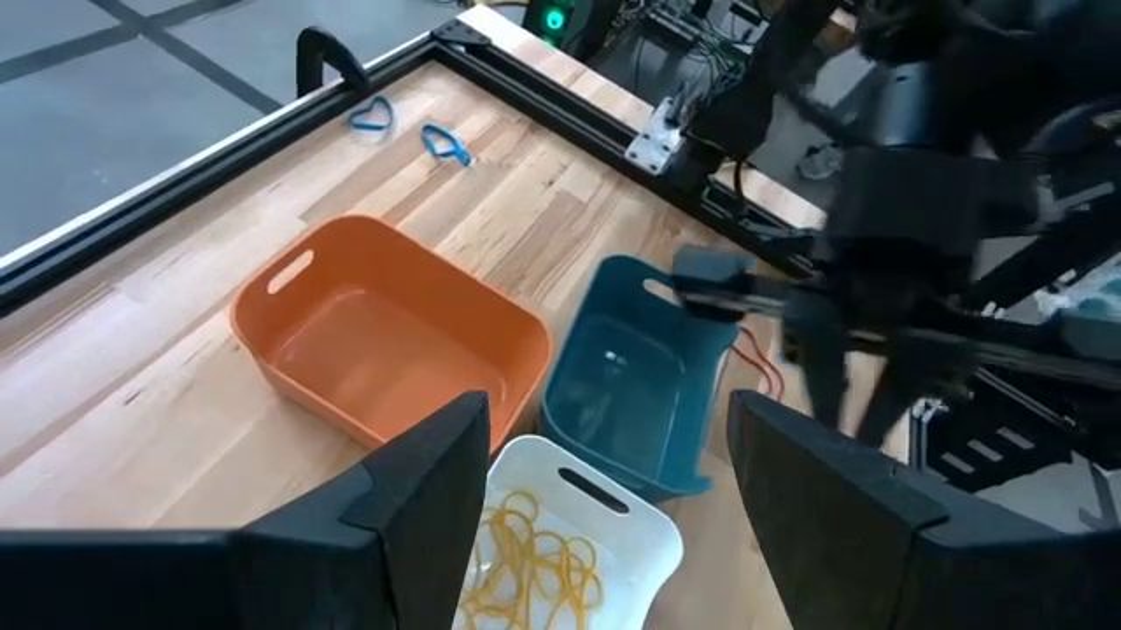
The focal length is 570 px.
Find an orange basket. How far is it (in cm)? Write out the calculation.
Pixel: (375, 333)
Edges: (336, 423), (438, 258)
Size in the image = sqrt((438 - 336)^2 + (423 - 258)^2) = 194 px
True size ≈ 15.1 cm
Distance from the camera = focal length * true size / size in the image = 570 * 15.1 / 194 = 44.4 cm
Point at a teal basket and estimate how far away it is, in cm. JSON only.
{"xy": [633, 382], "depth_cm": 54.7}
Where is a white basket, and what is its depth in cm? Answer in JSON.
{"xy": [636, 539], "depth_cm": 41.2}
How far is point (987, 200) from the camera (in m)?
0.210
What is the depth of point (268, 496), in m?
0.388
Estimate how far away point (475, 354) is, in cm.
50.2
